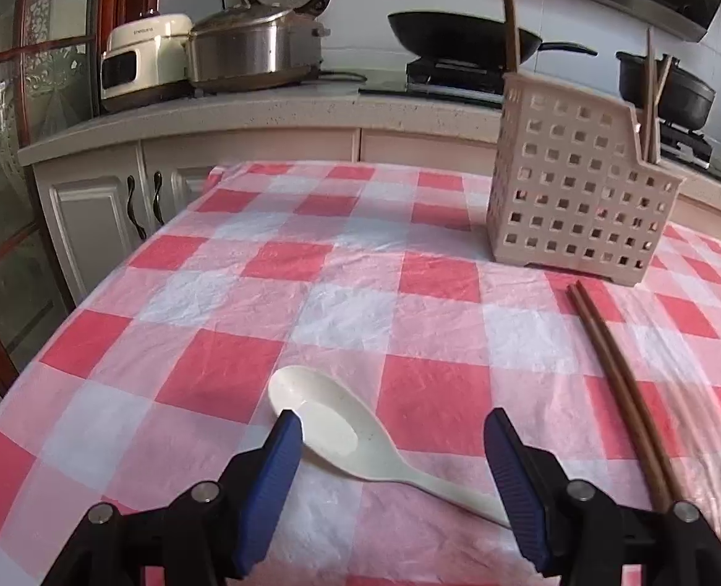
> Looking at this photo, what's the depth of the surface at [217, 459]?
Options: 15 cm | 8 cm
15 cm
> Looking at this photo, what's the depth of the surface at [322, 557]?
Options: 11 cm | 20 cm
11 cm
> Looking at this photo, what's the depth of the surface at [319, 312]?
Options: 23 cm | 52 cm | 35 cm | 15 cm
23 cm
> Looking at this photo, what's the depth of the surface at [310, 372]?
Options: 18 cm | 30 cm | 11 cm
18 cm
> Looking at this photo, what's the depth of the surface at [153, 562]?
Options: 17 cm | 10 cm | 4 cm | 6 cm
6 cm
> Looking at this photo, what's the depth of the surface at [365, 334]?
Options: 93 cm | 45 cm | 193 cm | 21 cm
21 cm
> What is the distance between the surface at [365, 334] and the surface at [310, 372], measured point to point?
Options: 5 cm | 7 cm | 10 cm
5 cm
